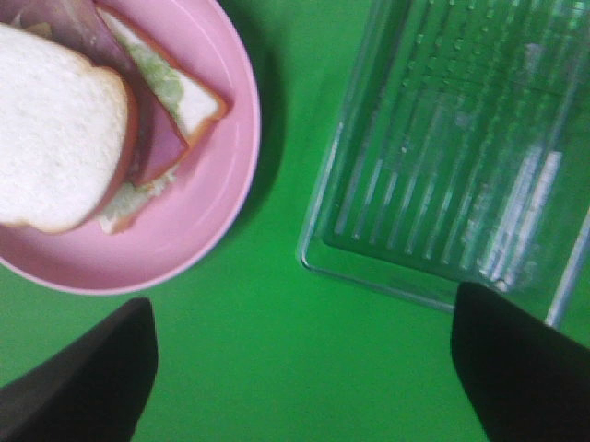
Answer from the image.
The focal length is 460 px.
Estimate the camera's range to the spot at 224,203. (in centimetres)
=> around 28.1 cm
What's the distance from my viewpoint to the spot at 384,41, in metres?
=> around 0.277 m
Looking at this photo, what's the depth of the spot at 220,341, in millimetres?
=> around 314 mm
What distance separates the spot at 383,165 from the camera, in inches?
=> around 11.2 in
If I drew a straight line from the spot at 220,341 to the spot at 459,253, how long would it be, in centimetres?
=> around 16.6 cm
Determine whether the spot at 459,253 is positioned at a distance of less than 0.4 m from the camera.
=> yes
